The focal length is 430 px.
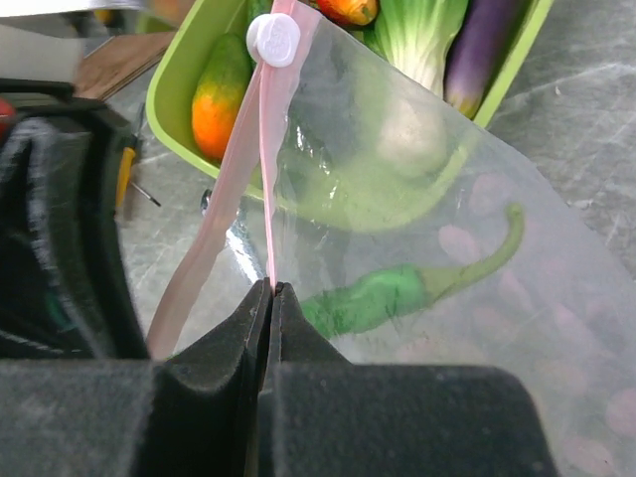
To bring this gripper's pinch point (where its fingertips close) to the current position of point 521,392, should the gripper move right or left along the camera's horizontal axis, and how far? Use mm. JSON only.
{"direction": "right", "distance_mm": 31}

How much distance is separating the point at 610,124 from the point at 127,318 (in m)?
0.388

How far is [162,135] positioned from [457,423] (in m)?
0.370

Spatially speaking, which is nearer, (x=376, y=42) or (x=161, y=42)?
(x=376, y=42)

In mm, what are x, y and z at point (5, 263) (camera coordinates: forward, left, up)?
(140, 107, -9)

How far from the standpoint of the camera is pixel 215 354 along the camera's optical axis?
0.082 metres

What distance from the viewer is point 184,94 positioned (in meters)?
0.402

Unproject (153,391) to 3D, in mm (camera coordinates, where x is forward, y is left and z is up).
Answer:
(33, 13, -12)

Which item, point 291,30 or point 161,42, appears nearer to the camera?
point 291,30

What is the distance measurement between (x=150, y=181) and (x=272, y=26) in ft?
1.181

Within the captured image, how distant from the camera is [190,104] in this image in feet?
1.339

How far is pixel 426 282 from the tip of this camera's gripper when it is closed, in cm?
23.0

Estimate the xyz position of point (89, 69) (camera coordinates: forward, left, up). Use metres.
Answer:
(0.491, 0.271, 0.201)

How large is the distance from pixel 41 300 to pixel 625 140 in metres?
0.414

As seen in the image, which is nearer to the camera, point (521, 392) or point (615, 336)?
point (521, 392)

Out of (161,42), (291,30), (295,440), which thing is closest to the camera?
(295,440)

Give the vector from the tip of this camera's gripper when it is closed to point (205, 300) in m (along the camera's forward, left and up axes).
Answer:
(0.245, 0.089, -0.039)

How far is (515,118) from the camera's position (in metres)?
0.380

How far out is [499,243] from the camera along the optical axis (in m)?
0.346

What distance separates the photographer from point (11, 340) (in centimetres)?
15.0

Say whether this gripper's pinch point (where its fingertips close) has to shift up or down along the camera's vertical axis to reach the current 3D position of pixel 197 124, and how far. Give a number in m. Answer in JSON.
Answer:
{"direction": "up", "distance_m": 0.121}

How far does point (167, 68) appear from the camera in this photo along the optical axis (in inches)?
14.96

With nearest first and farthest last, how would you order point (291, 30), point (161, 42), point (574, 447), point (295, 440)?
point (295, 440), point (291, 30), point (574, 447), point (161, 42)

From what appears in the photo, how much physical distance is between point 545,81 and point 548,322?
0.679ft

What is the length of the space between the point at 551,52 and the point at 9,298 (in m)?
0.439

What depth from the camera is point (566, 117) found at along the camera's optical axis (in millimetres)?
371

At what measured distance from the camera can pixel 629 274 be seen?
1.079 ft
